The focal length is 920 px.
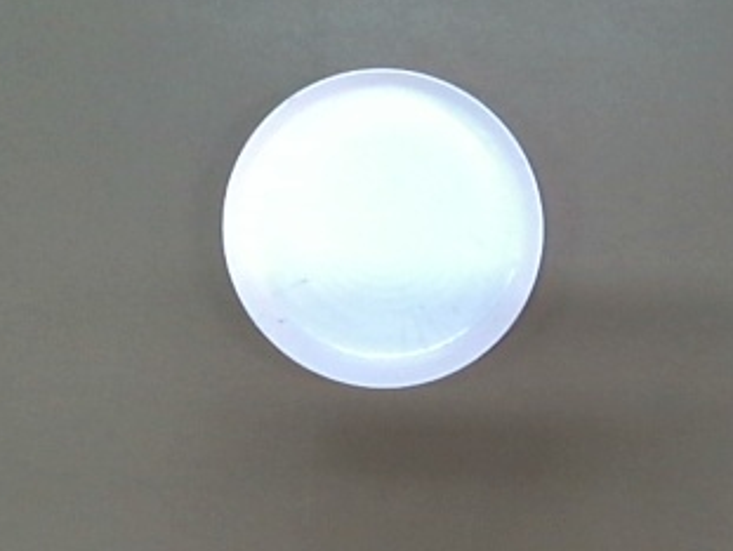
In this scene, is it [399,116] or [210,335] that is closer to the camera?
[399,116]

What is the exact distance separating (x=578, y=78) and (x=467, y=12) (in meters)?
0.074

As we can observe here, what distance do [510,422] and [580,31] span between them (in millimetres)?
236

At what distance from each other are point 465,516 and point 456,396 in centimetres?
7.9

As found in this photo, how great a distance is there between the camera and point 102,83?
0.546 meters

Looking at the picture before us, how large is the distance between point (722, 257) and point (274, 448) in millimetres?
296

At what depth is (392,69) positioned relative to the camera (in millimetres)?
529

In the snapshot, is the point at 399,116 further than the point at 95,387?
No

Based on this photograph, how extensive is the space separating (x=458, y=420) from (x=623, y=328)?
0.376 ft

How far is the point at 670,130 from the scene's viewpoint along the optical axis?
519mm

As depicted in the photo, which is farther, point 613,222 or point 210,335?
point 210,335

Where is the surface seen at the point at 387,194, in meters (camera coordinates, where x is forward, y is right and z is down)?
(0.535, 0.013, -0.047)

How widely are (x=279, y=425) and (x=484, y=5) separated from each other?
0.917 ft

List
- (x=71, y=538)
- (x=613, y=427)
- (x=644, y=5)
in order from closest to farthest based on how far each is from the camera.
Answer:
(x=644, y=5) → (x=613, y=427) → (x=71, y=538)

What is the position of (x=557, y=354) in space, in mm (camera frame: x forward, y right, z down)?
(546, 116, 48)

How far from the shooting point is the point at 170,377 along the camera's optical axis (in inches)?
22.50

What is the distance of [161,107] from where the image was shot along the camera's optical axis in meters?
0.545

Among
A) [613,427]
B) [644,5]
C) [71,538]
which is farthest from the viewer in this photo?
[71,538]

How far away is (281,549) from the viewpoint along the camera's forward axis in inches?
22.95

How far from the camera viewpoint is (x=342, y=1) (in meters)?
0.525

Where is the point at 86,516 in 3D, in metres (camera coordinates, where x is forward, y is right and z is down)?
(0.592, -0.179, 0.155)

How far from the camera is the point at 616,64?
1.694ft

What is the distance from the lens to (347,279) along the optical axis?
0.547m
